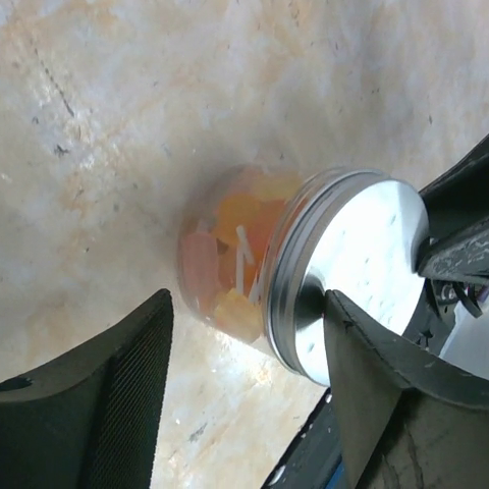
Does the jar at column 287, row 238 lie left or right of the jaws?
right
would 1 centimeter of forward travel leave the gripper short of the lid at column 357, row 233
yes
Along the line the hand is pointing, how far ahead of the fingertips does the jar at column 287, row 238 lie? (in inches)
0.5 inches
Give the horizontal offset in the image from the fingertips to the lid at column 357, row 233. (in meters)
right 0.038 meters
